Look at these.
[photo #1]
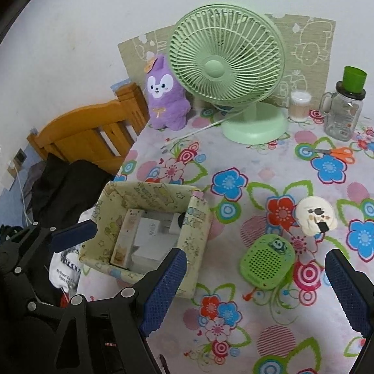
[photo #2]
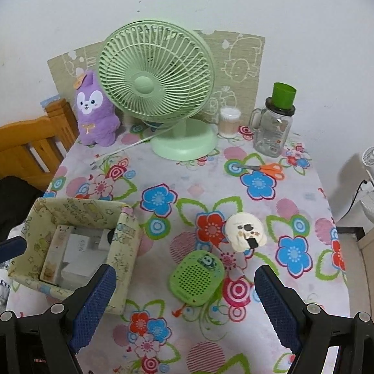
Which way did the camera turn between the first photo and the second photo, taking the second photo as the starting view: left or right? left
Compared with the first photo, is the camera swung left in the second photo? no
